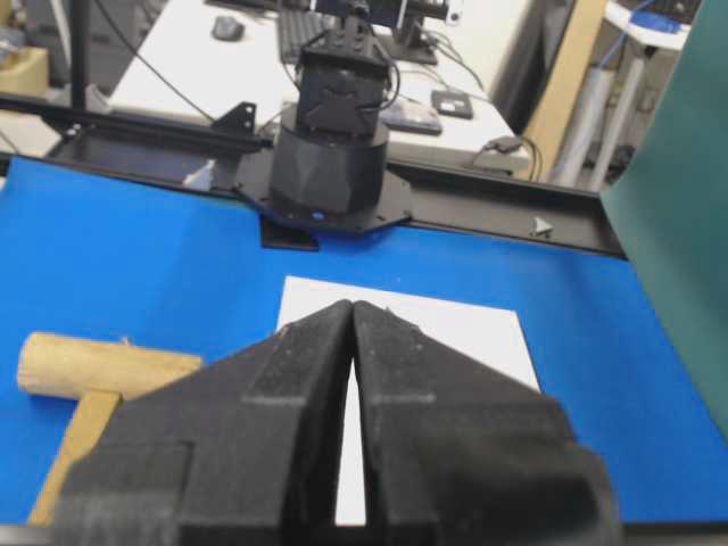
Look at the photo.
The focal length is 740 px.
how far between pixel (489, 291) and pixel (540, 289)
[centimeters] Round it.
6 cm

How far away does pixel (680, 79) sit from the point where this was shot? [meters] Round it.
0.71 m

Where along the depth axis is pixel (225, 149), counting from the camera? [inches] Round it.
37 in

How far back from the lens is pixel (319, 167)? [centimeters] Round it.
72 cm

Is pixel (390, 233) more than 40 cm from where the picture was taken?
yes

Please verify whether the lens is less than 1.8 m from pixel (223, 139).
yes

